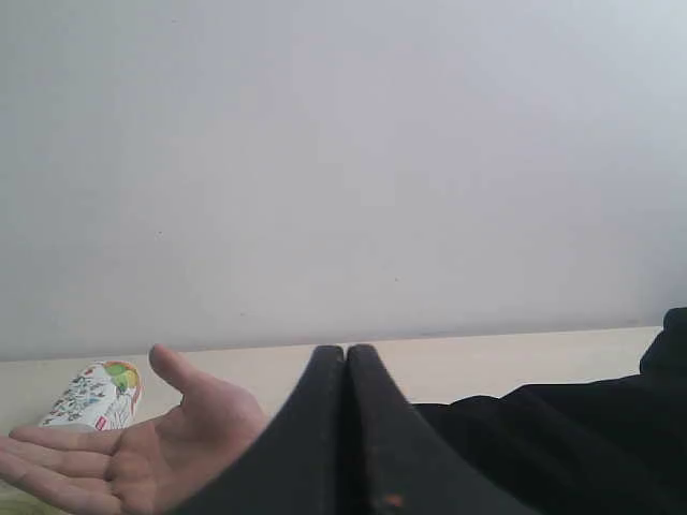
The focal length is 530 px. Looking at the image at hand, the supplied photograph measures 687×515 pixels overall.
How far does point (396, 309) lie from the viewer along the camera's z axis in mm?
716

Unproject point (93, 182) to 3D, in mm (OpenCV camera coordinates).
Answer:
(-303, -66, 653)

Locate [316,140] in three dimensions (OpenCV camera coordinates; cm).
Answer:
(-3.1, -11.8, 64.4)

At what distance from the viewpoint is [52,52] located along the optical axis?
0.61m

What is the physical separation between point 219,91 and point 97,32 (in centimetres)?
14.6

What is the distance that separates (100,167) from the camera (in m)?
0.65

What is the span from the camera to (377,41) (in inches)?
24.14

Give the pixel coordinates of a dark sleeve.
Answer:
[559, 439]

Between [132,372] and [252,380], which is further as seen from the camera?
[252,380]

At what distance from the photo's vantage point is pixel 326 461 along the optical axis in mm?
73

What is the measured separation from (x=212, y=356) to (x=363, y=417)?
2.100 feet

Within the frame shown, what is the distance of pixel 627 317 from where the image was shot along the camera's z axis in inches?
28.79

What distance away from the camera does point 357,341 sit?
72.0cm

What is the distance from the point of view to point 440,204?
674 mm

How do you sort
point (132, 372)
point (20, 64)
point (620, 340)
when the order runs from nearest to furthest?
point (132, 372)
point (20, 64)
point (620, 340)

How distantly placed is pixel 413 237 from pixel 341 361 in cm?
58.8

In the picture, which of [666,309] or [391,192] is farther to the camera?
[666,309]

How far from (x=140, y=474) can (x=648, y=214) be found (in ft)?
2.16
